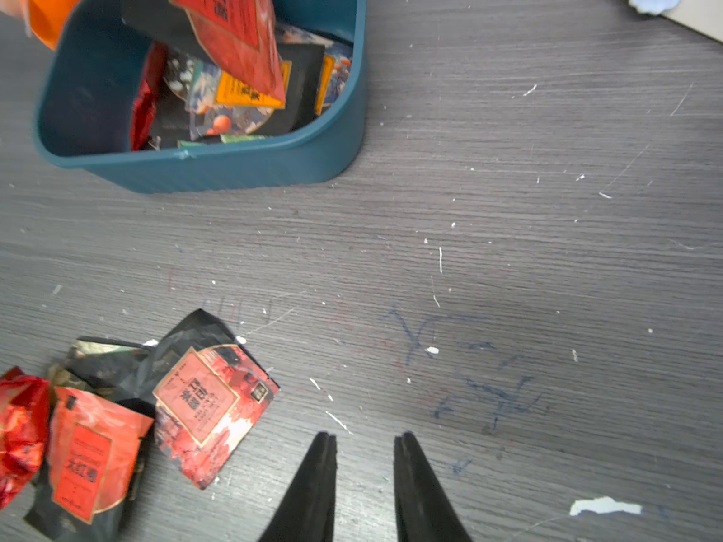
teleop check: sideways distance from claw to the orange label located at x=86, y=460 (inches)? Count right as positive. -7.6
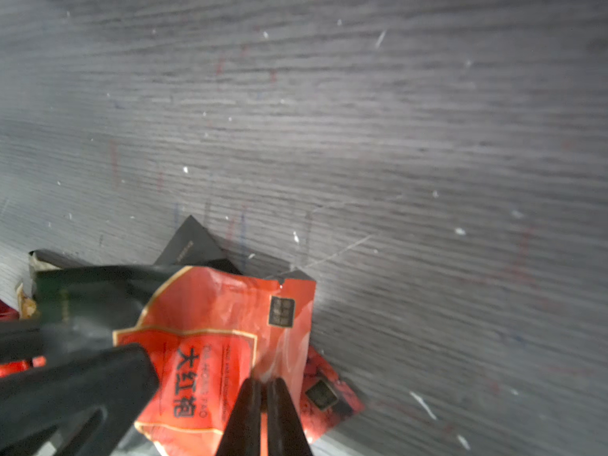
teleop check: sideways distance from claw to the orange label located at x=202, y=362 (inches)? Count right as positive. -1.0
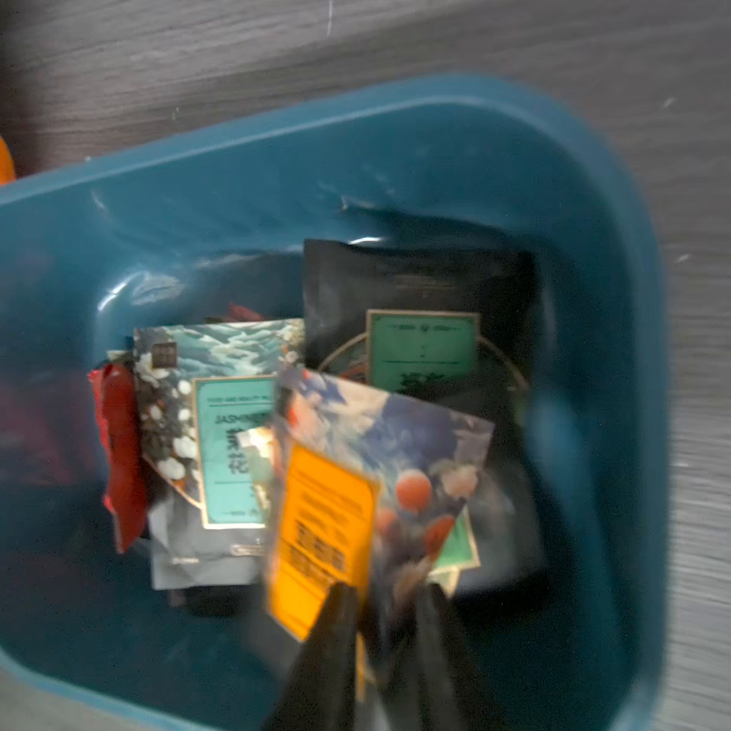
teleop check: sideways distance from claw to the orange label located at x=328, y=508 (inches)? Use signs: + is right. -0.7
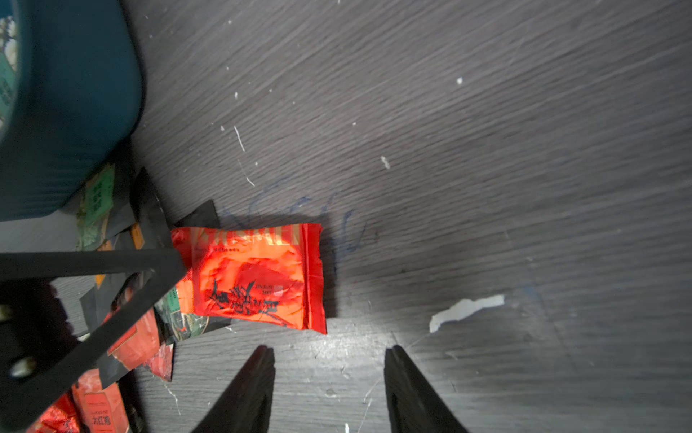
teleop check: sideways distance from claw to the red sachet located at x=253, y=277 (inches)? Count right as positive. -1.9
